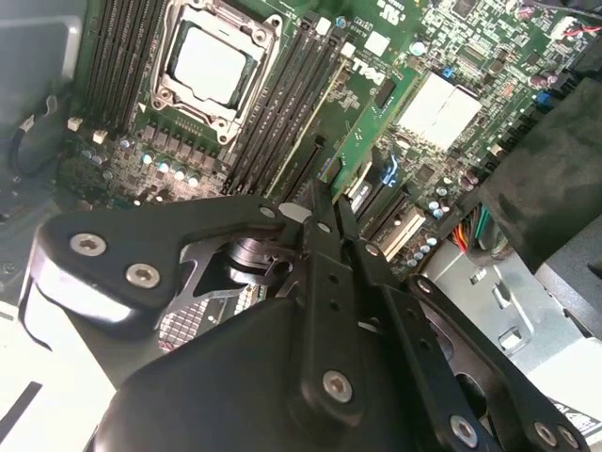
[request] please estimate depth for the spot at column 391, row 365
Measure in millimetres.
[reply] roughly 85 millimetres
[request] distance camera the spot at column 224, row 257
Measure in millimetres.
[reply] roughly 113 millimetres
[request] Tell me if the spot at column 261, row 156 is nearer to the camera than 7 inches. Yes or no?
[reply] no
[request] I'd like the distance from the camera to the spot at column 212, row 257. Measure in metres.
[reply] roughly 0.112 metres
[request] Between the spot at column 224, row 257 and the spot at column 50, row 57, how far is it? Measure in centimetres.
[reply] roughly 23.6 centimetres
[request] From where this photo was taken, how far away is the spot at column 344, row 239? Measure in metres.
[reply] roughly 0.134 metres
